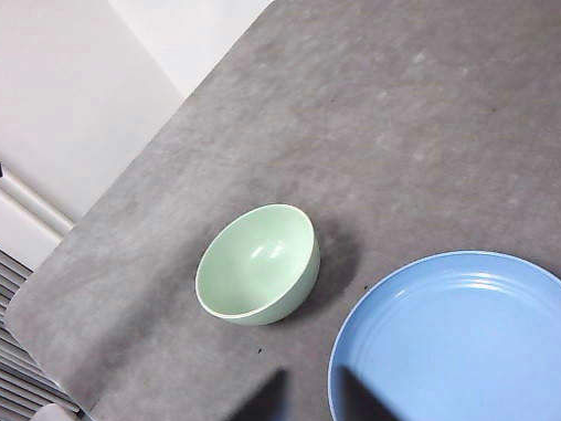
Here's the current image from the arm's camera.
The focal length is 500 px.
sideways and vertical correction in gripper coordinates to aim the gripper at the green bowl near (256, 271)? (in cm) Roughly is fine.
left by 6, down by 14
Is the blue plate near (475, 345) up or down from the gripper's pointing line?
down
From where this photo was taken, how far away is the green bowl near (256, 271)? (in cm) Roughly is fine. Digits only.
56
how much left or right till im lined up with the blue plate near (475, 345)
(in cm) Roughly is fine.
right by 13
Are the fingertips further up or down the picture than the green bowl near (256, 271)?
down
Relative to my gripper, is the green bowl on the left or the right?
left
